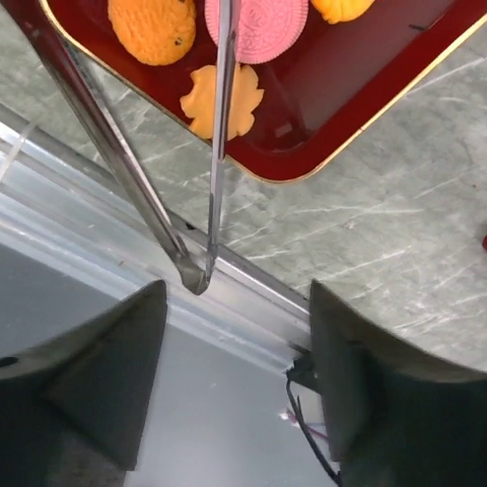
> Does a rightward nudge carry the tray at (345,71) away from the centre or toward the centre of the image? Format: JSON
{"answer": "away from the centre"}
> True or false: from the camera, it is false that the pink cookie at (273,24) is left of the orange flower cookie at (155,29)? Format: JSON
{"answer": "true"}
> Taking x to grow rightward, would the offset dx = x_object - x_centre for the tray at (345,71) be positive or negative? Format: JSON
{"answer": "positive"}
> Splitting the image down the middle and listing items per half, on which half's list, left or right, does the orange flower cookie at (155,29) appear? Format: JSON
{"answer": "left"}
